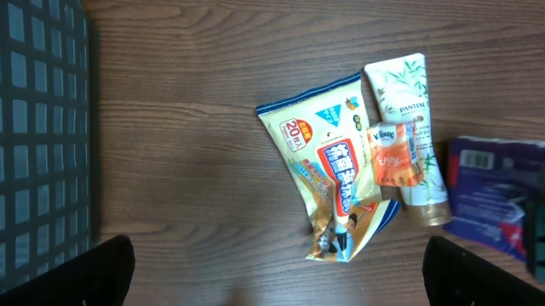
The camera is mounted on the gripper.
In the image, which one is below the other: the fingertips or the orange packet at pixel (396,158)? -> The fingertips
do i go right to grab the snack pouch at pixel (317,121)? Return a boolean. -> True
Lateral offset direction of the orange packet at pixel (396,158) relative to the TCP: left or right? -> right
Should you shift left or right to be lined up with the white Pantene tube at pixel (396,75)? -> right
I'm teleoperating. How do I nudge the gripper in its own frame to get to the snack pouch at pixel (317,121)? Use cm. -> right 5.2 / down 3.7 / forward 23.7
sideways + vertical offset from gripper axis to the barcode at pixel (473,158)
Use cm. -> right 22.9 / down 7.1
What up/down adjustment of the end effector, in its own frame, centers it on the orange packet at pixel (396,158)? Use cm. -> down 7.8
